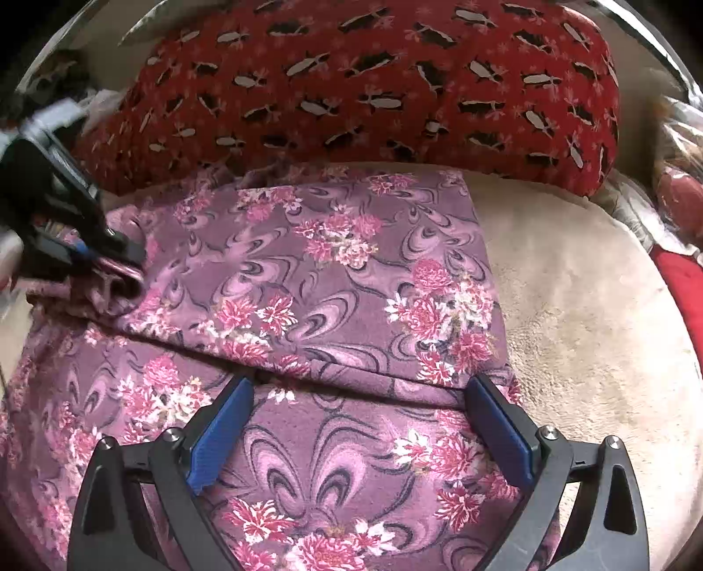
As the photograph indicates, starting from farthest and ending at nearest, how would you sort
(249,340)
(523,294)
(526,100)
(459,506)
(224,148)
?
(224,148) → (526,100) → (523,294) → (249,340) → (459,506)

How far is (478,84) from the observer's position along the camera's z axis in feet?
0.710

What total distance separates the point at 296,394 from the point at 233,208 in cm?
15.8

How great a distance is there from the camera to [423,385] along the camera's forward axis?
0.337ft

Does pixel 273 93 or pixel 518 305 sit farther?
pixel 273 93

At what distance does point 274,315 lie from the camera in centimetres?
12.6

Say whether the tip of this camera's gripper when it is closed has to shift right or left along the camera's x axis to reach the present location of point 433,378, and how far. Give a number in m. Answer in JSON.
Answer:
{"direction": "right", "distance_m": 0.030}

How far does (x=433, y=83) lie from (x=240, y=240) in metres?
0.277

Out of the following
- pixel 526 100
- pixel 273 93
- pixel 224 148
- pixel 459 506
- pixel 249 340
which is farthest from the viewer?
pixel 224 148

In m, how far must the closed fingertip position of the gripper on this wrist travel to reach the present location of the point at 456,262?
0.080

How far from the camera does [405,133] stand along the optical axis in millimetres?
285

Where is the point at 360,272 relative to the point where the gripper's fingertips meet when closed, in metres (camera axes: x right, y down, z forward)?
(0.001, -0.051, 0.012)

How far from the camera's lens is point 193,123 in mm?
290

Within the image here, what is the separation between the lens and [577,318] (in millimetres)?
123

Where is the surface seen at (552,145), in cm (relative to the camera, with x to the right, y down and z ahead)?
(25.8, -20.3, 23.9)

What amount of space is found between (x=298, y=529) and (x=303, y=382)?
0.202ft

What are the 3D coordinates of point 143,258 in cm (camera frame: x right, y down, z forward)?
(-15.2, -3.0, 14.8)

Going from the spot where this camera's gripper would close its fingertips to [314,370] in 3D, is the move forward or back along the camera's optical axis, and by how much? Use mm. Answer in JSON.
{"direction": "back", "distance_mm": 24}

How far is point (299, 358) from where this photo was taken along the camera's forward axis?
0.109 metres

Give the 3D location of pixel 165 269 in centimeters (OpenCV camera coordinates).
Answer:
(-13.1, -2.2, 15.3)

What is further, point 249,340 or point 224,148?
point 224,148

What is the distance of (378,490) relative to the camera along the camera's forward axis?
0.081 m

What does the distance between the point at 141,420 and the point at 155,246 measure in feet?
0.457

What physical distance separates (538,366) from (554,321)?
1.34 inches

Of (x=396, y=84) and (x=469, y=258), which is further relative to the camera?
(x=396, y=84)

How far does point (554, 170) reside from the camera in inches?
10.25

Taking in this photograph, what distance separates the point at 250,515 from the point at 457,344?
0.366ft
